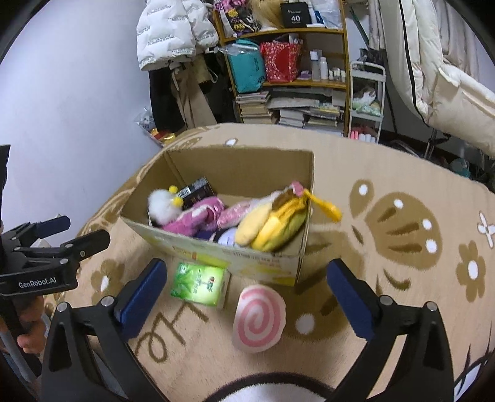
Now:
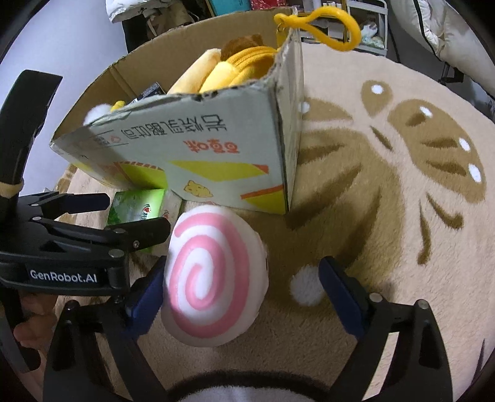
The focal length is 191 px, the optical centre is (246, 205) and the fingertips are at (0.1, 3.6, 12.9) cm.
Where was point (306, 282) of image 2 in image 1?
[304, 322]
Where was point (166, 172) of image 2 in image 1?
[232, 263]
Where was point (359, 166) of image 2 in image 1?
[339, 257]
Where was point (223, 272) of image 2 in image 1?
[268, 316]
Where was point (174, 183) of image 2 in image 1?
[232, 267]
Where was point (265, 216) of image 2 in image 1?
[283, 287]
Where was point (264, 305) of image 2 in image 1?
[282, 333]
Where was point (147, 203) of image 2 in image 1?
[211, 276]
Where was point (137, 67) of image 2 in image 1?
[189, 160]
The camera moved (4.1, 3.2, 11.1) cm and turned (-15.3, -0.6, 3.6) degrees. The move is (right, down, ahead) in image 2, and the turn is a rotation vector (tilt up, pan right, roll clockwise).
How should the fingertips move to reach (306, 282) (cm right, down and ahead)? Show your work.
In image 1: (304, 322)
Lens distortion: too large to triangulate
Depth by eye ≈ 11.9 cm
Right of the camera ≈ 4.1 cm
Down from the camera ≈ 5.3 cm
From the fingertips = (right, down, depth) - fingertips = (4.1, 5.3, 11.9) - (0.1, 3.6, 12.9) = (4.0, 1.7, -1.0) cm
Between the fingers? maybe
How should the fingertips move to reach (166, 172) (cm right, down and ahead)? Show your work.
In image 1: (232, 263)
Lens distortion: small
Without the rotation = (232, 263) rotated by (15.3, 0.6, -3.6) degrees = (237, 211)
Disparity in x = 237 - 166 = 71 px
Pixels from centre = 237 - 246 = -9 px
Depth = (focal length × move right - pixels from centre × move ahead) / disparity = (191 × 4.1 - (-9) × 11.1) / 71 = (783.1 - (-99.9)) / 71 = 883 / 71 = 12.4 cm
Right of the camera ≈ -5.6 cm
Down from the camera ≈ -2.3 cm
From the fingertips = (right, down, depth) - fingertips = (-5.6, -2.3, 12.4) - (0.1, 3.6, 12.9) = (-5.7, -5.9, -0.5) cm
Between the fingers? no
